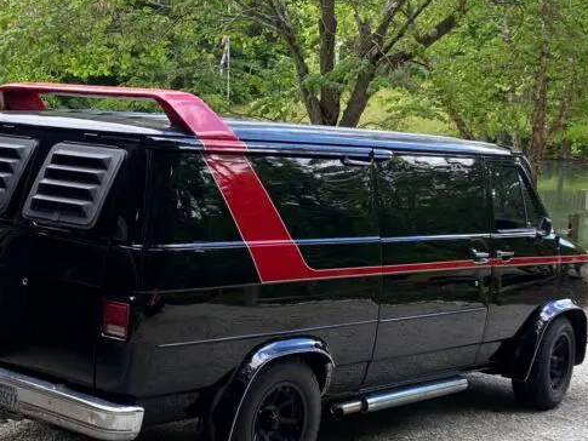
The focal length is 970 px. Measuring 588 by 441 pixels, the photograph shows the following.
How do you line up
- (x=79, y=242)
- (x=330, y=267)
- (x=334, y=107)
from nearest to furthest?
(x=79, y=242) → (x=330, y=267) → (x=334, y=107)

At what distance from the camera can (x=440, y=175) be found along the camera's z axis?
6700 millimetres

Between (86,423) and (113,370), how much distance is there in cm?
29

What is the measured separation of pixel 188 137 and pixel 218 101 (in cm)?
779

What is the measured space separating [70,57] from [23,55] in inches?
27.3

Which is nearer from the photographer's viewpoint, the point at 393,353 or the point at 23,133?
the point at 23,133

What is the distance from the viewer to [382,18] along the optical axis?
493 inches

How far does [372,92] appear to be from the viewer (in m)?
12.8

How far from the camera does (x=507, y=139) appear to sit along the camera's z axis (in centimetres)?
2026

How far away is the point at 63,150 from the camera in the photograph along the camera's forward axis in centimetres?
505

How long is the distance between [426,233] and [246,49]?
8.58 m

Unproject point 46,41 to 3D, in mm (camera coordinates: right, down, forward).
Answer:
(-3002, -2171, 11768)

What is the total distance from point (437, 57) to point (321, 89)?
203 centimetres

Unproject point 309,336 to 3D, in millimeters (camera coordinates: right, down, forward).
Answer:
(90, 664, 5564)

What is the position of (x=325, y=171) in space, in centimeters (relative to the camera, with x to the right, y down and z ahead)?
(19, -29, 579)

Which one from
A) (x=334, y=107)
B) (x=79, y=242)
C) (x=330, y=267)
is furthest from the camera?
(x=334, y=107)

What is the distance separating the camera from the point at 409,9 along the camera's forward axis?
12888 mm

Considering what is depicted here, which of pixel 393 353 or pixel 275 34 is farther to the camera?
pixel 275 34

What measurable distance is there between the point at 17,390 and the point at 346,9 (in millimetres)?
9734

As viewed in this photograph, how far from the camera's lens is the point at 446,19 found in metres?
13.5

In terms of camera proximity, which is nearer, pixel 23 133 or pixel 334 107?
pixel 23 133

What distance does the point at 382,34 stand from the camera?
12.7m

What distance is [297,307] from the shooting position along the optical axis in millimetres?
5469
